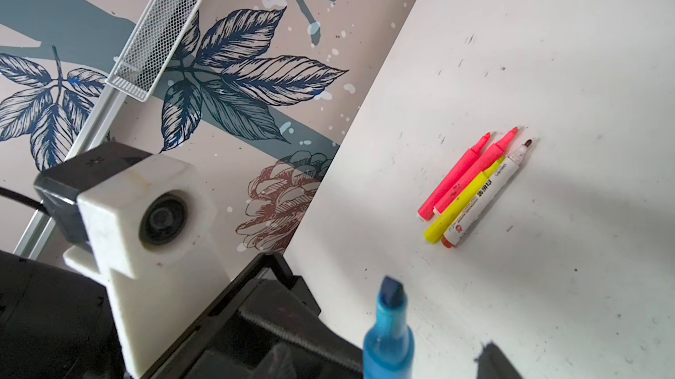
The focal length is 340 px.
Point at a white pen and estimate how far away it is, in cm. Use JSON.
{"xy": [509, 168], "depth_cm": 33.5}
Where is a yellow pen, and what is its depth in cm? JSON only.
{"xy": [455, 207], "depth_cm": 36.5}
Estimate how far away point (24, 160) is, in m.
0.528
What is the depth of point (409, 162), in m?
0.485
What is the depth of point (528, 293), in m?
0.282
